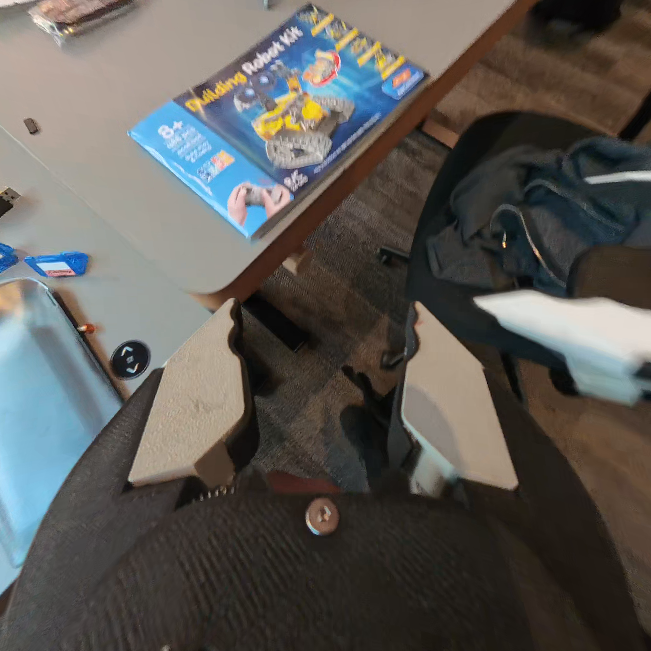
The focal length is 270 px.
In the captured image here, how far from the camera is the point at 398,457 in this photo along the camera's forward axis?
75 mm

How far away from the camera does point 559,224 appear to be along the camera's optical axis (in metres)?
0.410

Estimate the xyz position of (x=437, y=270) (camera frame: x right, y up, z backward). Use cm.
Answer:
(20.2, 9.9, -49.0)

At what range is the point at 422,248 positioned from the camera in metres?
0.532

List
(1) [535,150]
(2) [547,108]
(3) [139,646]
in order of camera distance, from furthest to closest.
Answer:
(2) [547,108] → (1) [535,150] → (3) [139,646]

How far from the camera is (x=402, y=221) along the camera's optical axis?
3.467ft

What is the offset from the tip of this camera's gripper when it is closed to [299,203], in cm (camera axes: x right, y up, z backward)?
(-1.7, 6.8, -3.3)

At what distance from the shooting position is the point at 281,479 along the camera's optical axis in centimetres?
65.5

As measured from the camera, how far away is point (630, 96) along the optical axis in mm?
1201

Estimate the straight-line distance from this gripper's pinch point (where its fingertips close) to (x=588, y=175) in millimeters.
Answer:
457

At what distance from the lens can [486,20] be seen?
229 mm

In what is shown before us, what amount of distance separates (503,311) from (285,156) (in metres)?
0.169

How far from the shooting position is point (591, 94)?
120.9 cm

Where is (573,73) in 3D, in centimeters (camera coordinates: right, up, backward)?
(112.5, 114.6, -124.1)

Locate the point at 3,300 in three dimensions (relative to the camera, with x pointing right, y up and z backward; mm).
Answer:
(-281, 22, -238)

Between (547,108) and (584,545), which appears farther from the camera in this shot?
(547,108)

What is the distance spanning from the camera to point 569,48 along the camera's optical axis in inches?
50.44

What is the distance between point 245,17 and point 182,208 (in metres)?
0.195

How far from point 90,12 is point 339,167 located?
257 millimetres

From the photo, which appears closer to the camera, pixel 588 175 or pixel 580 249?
pixel 588 175

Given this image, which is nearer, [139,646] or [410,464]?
[139,646]

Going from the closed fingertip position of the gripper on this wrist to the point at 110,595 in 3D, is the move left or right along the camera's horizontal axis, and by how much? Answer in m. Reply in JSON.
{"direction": "left", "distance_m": 0.032}

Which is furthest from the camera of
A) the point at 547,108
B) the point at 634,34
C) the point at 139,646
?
the point at 634,34

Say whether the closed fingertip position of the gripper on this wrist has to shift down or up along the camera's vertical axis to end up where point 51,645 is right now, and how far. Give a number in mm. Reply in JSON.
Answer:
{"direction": "down", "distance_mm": 61}

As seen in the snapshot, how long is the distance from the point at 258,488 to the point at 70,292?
1.013 ft

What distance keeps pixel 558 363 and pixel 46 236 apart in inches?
27.68

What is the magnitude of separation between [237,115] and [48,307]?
0.760 feet
